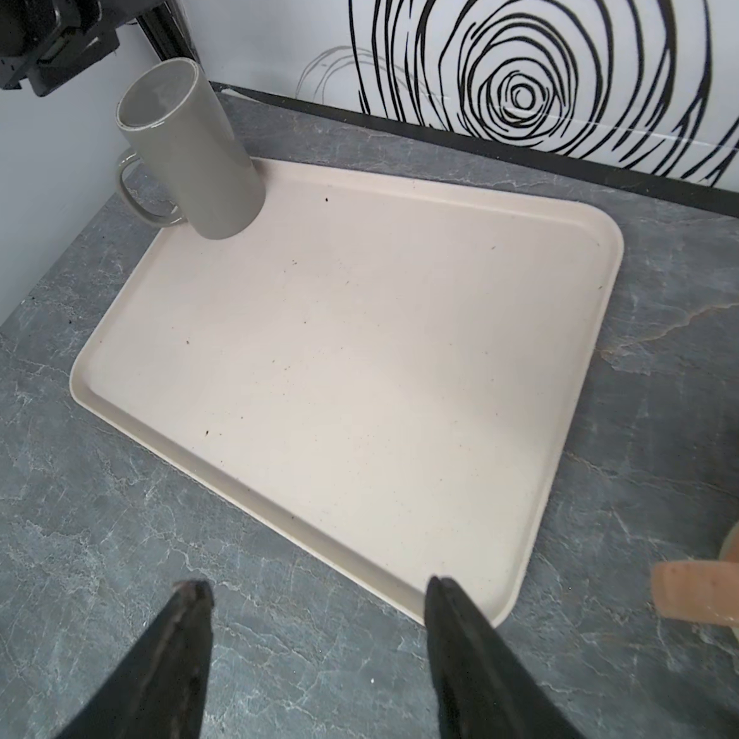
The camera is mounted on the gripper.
If the mug located at (173, 121) were shoved to the right across the picture, would it head toward the edge or the middle?

the middle

For someone being photographed and looking back at this camera, is the mug located at (173, 121) on their left or right?

right

